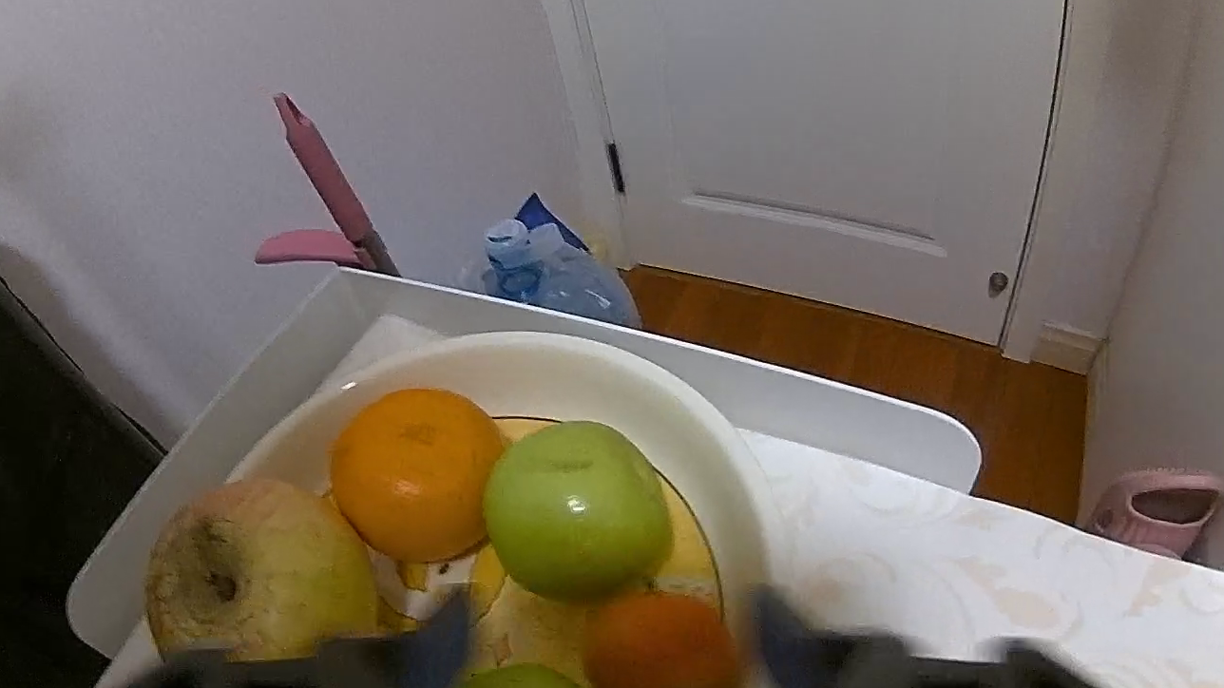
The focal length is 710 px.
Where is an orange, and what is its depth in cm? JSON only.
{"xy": [411, 467], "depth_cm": 20.6}
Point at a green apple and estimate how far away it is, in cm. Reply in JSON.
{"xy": [575, 509], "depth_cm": 18.5}
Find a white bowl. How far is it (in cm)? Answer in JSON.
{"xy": [511, 372], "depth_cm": 25.5}
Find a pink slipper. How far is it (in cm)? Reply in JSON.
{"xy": [1150, 509], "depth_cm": 48.3}
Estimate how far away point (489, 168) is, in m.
1.084
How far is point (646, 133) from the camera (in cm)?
120.8
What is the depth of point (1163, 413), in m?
0.678
